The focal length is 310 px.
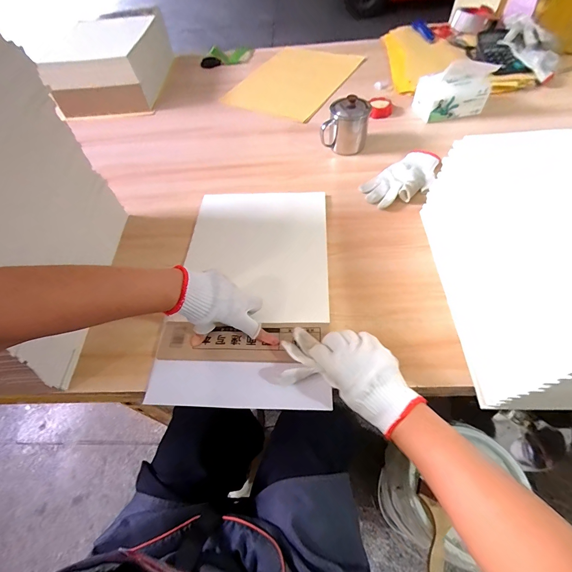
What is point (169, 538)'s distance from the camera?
0.442 m

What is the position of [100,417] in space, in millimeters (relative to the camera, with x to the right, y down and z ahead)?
(-708, 504, 1194)

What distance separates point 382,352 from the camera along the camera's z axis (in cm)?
38.6

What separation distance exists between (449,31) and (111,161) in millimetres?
1131

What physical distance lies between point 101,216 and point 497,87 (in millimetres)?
1042

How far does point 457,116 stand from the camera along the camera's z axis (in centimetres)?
77.5

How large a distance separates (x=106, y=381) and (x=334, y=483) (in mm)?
372

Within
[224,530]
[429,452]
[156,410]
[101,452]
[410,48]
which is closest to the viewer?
[429,452]

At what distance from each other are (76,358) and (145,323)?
0.107 metres

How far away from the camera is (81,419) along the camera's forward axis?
47.22 inches

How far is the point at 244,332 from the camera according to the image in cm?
45.5

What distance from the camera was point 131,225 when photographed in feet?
2.110

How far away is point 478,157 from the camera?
0.499 m

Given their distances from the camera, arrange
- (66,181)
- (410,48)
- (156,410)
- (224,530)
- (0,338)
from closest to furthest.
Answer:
1. (0,338)
2. (224,530)
3. (66,181)
4. (156,410)
5. (410,48)

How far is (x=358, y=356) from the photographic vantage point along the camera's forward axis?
0.375 m

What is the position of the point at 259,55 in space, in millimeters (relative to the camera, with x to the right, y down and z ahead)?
(-91, -804, 1089)

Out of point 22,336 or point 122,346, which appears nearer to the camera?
point 22,336

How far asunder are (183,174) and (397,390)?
64.8cm

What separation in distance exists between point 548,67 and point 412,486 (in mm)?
1133

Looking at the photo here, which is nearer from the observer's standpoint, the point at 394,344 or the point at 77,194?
the point at 394,344

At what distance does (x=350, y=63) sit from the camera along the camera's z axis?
3.198 ft

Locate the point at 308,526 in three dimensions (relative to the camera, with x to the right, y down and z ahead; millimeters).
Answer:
(31, 336, 437)

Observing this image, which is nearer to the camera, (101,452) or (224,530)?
(224,530)
